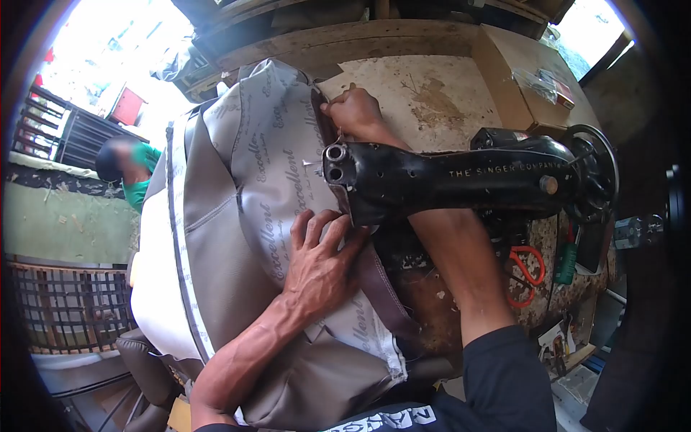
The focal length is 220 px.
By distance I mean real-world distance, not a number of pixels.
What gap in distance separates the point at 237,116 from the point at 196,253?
224 millimetres

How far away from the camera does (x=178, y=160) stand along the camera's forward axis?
0.360m

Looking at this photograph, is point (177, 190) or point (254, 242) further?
point (177, 190)

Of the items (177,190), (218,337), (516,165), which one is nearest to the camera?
(516,165)

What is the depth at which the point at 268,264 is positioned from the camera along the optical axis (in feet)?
0.982

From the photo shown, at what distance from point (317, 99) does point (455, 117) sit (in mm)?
248

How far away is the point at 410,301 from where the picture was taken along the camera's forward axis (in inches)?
12.06

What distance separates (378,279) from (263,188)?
21.4 centimetres

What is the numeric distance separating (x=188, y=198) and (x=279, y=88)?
24.5 cm

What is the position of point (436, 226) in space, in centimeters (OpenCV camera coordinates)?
(11.0, 0.6, 24.3)

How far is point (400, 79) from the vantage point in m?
0.356

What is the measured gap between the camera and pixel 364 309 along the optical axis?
0.285 meters

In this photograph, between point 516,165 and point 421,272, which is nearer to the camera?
point 516,165

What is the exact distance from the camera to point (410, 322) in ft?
0.831

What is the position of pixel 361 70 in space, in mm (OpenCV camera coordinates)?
(39, -307, 373)

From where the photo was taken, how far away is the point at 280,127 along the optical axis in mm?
340

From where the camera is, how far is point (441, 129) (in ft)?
1.090

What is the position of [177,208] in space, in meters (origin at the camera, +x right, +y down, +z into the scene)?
(-0.331, -0.026, 0.351)

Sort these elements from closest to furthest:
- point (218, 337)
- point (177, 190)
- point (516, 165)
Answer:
point (516, 165)
point (218, 337)
point (177, 190)

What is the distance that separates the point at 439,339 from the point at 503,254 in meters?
0.172

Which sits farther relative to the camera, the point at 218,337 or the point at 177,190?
the point at 177,190

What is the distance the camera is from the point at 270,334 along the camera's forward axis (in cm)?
25.0

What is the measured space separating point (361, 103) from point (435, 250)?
0.224 meters
